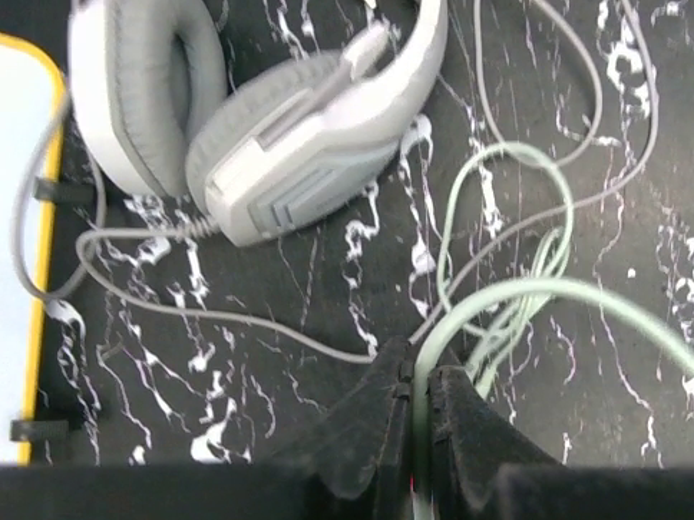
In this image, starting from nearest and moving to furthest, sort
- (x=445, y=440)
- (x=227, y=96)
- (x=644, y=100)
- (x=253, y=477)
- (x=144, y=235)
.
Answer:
(x=253, y=477), (x=445, y=440), (x=644, y=100), (x=227, y=96), (x=144, y=235)

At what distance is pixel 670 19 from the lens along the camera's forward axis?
0.329 meters

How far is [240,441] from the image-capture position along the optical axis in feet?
1.338

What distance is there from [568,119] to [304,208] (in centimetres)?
16.0

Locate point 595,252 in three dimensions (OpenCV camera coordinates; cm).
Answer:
(14.4, -0.4, 34.4)

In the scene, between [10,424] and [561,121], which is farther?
[10,424]

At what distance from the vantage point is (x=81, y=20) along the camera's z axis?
317 millimetres

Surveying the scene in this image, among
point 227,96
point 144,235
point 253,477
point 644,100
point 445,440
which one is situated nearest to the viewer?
point 253,477

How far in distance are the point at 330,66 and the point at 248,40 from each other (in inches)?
4.56

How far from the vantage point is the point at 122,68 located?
0.309m

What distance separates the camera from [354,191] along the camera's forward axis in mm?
346

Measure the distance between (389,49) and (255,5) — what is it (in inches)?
3.53

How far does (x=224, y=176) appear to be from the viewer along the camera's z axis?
302 millimetres

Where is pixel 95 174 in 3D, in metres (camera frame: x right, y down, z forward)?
(-0.157, -0.054, 0.418)

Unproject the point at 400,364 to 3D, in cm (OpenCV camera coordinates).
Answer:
(1.1, 2.1, 12.3)

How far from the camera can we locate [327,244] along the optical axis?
387 mm

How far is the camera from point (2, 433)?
1.350 ft

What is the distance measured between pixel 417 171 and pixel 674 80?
15.4 cm

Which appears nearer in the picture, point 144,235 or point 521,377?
point 521,377

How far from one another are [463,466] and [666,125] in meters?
0.324

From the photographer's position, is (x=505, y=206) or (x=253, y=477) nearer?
(x=253, y=477)

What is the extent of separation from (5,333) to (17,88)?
5.78 inches

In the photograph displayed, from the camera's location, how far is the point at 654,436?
1.110 ft
